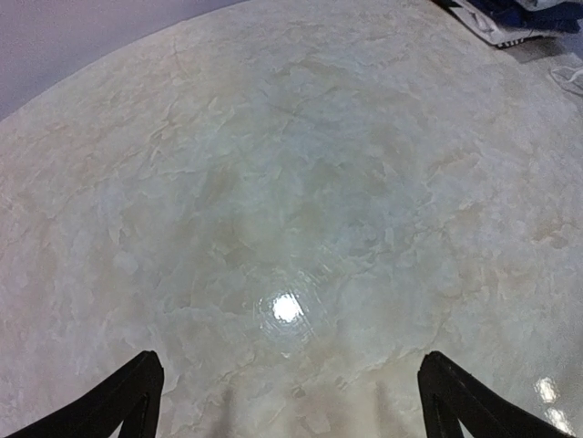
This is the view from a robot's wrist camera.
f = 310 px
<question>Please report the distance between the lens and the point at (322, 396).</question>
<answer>I'd say 7.0 inches.</answer>
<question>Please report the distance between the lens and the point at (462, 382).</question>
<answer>I'd say 2.7 inches.</answer>
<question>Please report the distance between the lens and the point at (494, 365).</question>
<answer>I'd say 7.0 inches.</answer>
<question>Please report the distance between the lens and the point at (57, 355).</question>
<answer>I'd say 7.4 inches.</answer>
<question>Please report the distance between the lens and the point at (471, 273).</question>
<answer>I'd say 8.2 inches.</answer>
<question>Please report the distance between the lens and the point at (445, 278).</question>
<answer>I'd say 8.2 inches.</answer>
